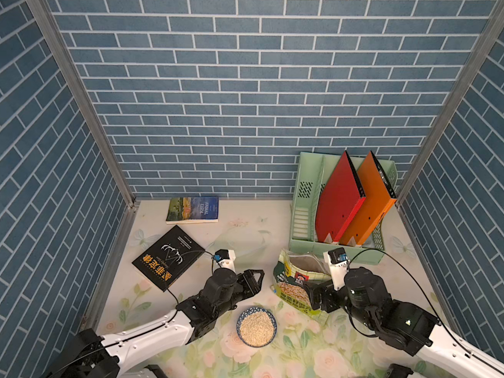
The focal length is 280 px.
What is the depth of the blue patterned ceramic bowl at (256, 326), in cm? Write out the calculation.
Physical size ≈ 11.7 cm
Edges: (236, 326), (276, 326)
Size in pixels = 276 − 236 = 40 px
Depth = focal length × physical size ÷ size in pixels = 280 × 11.7 ÷ 40 = 81.9 cm
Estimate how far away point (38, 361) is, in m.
0.735
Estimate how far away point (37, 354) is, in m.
0.731
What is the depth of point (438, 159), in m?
1.023
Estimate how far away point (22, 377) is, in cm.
68.3
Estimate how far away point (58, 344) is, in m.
0.818
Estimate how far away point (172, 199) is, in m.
1.214
